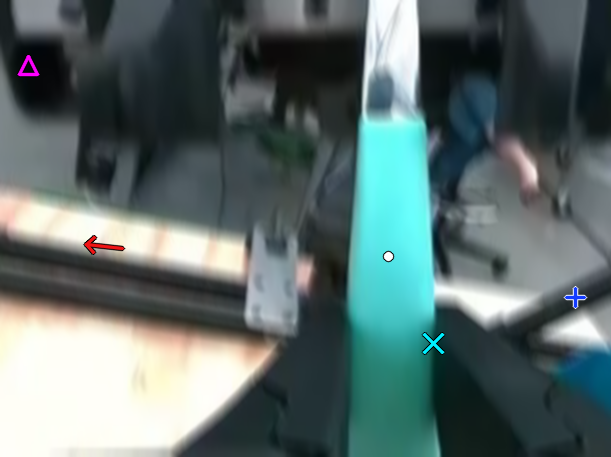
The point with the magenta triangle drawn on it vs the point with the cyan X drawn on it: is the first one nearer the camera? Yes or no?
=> no
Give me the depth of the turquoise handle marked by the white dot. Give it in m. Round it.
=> ~0.10 m
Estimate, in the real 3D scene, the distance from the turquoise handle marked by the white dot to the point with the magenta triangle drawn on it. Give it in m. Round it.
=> ~0.11 m
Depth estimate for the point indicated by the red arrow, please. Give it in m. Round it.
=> ~0.65 m
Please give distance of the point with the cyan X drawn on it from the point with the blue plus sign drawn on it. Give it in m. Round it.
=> ~0.55 m
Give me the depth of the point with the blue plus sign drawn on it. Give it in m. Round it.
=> ~0.59 m
